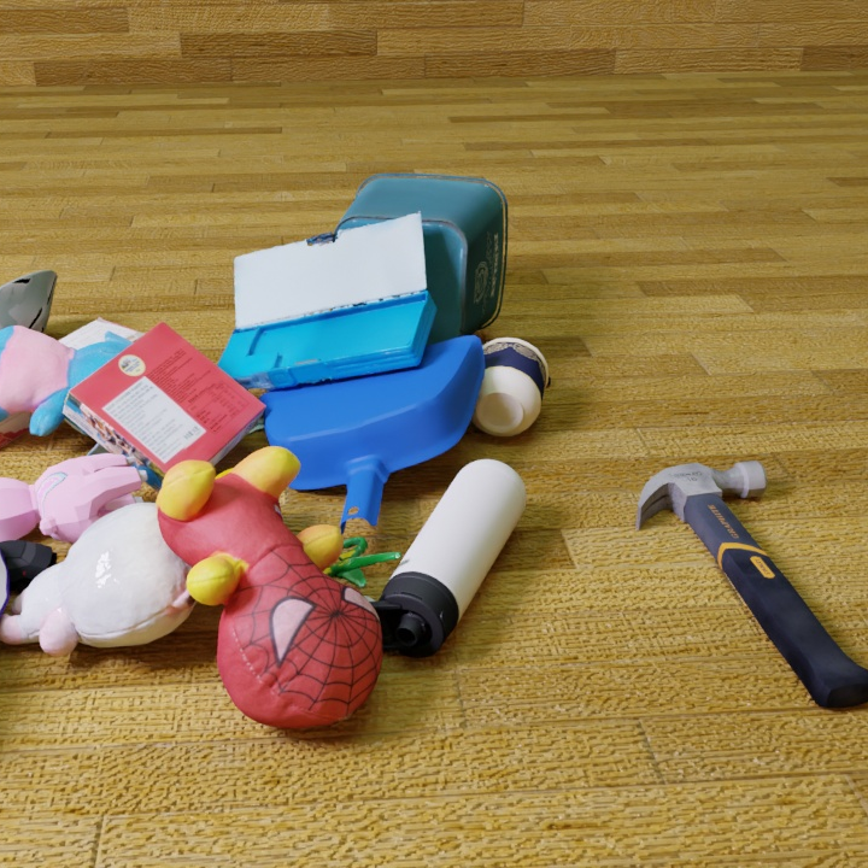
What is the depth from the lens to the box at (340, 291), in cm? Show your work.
Edges: (225, 346), (436, 310)
True size parallel to the image plane ≈ 22.9 cm
Size in pixels = sqrt((436 - 225)^2 + (346 - 310)^2) = 214 px
Focal length ≈ 1110 px
Distance from the camera = focal length * true size / size in pixels = 1110 * 22.9 / 214 = 118.8 cm
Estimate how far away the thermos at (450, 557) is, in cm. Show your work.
Edges: (504, 462), (392, 651)
True size parallel to the image plane ≈ 18.5 cm
Size in pixels = sqrt((504 - 392)^2 + (651 - 462)^2) = 220 px
Distance from the camera = focal length * true size / size in pixels = 1110 * 18.5 / 220 = 93.3 cm
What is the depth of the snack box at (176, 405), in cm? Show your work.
Edges: (104, 362), (222, 458)
True size parallel to the image plane ≈ 15.1 cm
Size in pixels = sqrt((222 - 104)^2 + (458 - 362)^2) = 152 px
Distance from the camera = focal length * true size / size in pixels = 1110 * 15.1 / 152 = 110.3 cm
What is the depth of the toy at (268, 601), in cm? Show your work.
Edges: (206, 461), (315, 727)
True size parallel to the image plane ≈ 21.0 cm
Size in pixels = sqrt((315 - 206)^2 + (727 - 461)^2) = 287 px
Distance from the camera = focal length * true size / size in pixels = 1110 * 21.0 / 287 = 81.2 cm
